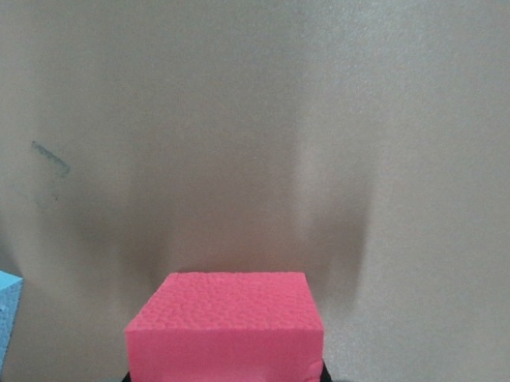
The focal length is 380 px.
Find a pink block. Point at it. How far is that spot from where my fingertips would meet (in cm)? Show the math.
Where the fingertips would meet: at (233, 373), depth: about 16.4 cm
Pink block: at (225, 345), depth: about 10.9 cm
Forward = object depth - fingertip depth = 10.9 - 16.4 = -5.5 cm
Right of the fingertips: about 0.1 cm
Down from the fingertips: about -2.9 cm
Distance = sqrt(forward^2 + right^2 + down^2) = sqrt((-5.5)^2 + 0.1^2 + (-2.9)^2) = 6.2 cm
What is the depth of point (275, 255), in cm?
16.8
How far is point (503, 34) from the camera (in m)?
0.148
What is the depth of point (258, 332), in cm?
10.8
